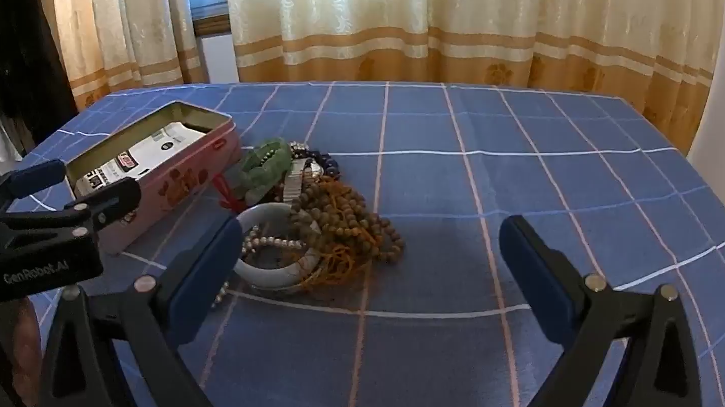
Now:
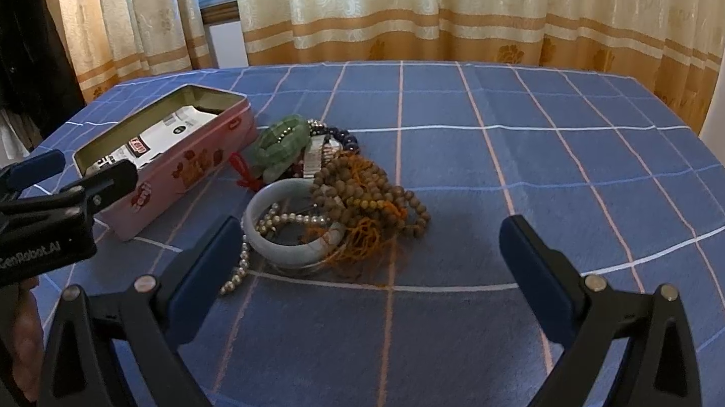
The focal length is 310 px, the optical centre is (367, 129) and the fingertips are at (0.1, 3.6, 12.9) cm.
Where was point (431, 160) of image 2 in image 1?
[409, 186]
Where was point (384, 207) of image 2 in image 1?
[358, 234]
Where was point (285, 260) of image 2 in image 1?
[263, 282]
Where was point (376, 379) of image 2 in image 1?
[345, 398]
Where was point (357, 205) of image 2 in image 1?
[332, 232]
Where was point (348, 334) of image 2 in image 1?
[320, 355]
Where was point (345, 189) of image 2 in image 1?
[321, 216]
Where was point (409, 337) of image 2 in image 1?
[378, 360]
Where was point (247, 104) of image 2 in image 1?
[233, 124]
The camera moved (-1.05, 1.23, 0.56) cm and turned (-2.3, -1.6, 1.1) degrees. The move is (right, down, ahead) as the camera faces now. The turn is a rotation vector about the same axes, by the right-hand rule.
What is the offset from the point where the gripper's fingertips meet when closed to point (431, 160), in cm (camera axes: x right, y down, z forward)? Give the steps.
In image 1: (409, 186)
Lens distortion: small
Corrected for the turn = (409, 186) rotated by (2.3, 1.6, -1.1) degrees = (419, 173)
Shift in y = 173 - 160 = 13 px
Pixels from centre = 173 - 129 = 44 px
Depth = (focal length * move down - pixels from centre * move ahead) / shift = (310 * 1.23 - 44 * 0.56) / 13 = (381.3 - 24.64) / 13 = 356.66 / 13 = 27.4 cm
Right of the camera: about 5.8 cm
Down from the camera: about 2.8 cm
From the fingertips = (right, down, depth) - fingertips = (5.8, 2.8, 27.4) - (0.1, 3.6, 12.9) = (5.7, -0.8, 14.5) cm
Is that point where the fingertips would close? no
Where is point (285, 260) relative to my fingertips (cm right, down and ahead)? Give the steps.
In image 1: (263, 282)
Lens distortion: too large to triangulate
Depth by eye: about 17.7 cm
Right of the camera: about -5.1 cm
Down from the camera: about 8.2 cm
From the fingertips = (right, down, depth) - fingertips = (-5.1, 8.2, 17.7) - (0.1, 3.6, 12.9) = (-5.2, 4.6, 4.8) cm
Is that point where the fingertips would close? no
